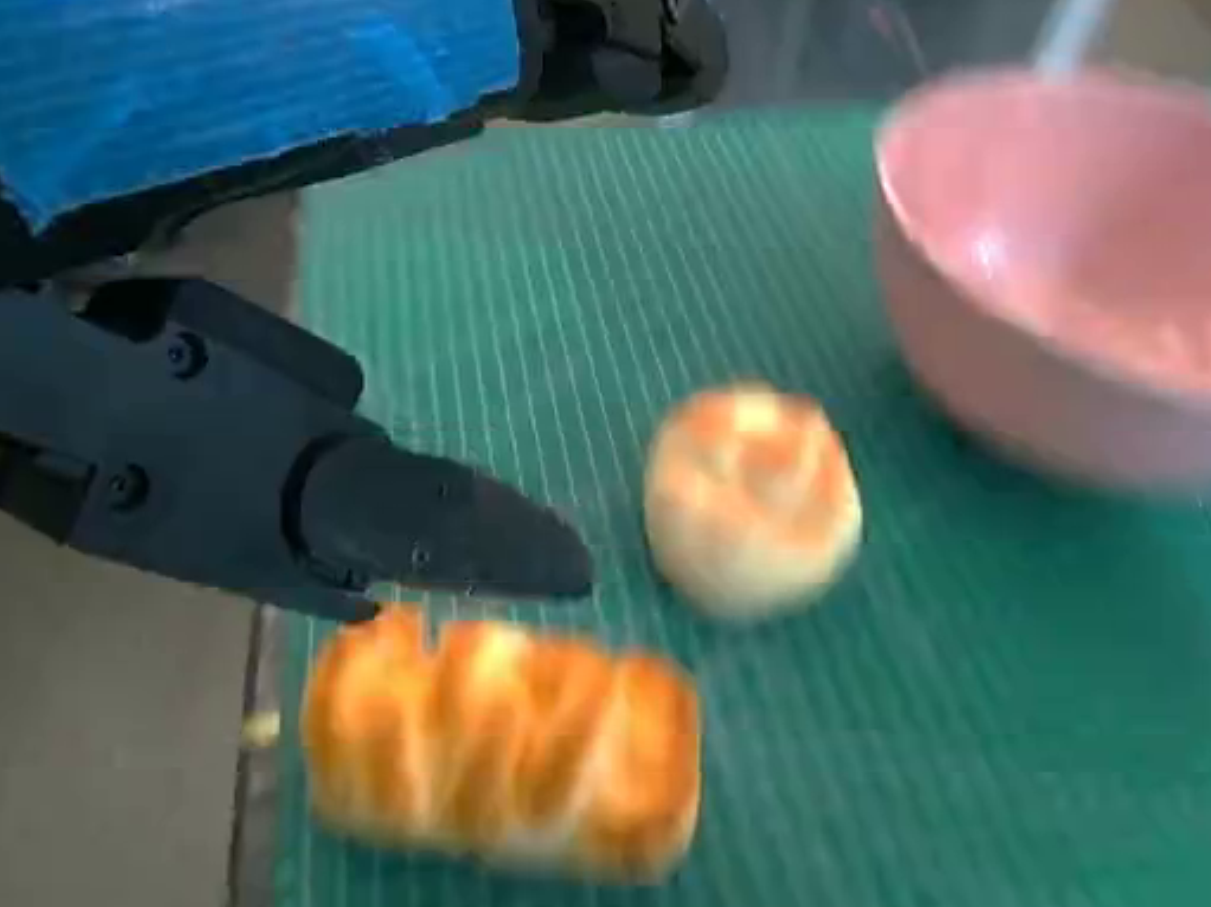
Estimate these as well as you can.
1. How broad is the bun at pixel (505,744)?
Roughly 2.4 in.
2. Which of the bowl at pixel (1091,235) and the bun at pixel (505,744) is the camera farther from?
The bowl.
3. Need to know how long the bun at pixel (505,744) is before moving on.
Roughly 4.2 in.
